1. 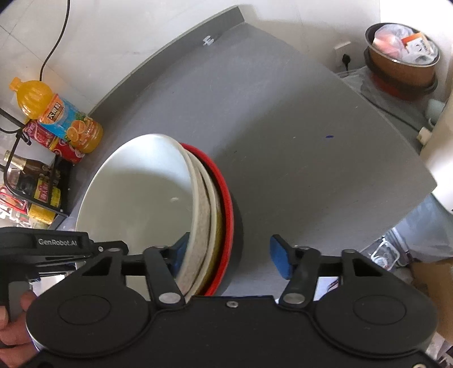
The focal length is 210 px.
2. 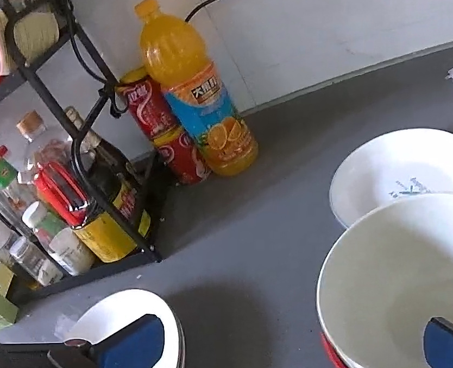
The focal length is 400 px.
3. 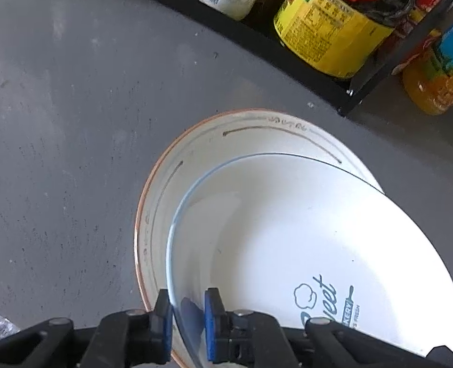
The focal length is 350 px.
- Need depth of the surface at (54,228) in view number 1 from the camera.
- I'd estimate 39.6 centimeters.
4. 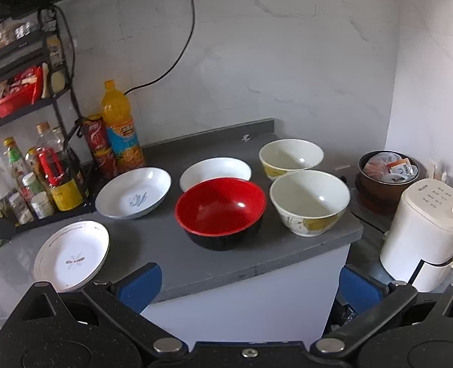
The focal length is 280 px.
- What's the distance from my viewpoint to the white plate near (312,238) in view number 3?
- Around 20.2 centimeters.
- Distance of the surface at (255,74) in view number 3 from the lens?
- Estimated at 32.0 centimeters.
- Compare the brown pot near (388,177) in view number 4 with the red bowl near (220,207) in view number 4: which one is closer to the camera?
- The red bowl is the nearer one.
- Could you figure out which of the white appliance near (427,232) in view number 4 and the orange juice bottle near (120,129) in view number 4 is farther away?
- The orange juice bottle is deeper.
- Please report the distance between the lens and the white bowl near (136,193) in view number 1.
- Around 18.5 centimeters.
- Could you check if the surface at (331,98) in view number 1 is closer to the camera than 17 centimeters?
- No.
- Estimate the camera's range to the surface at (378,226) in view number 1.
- I'd say 15.9 centimeters.
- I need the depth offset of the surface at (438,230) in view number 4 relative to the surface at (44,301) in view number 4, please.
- Around 41.4 centimeters, I think.
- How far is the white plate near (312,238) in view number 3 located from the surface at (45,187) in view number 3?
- Looks like 17.0 centimeters.
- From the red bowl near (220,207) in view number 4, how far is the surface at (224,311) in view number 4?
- Close to 22.7 centimeters.
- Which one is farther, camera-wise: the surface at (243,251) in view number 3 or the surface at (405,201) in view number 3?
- The surface at (405,201) in view number 3 sits farther back.
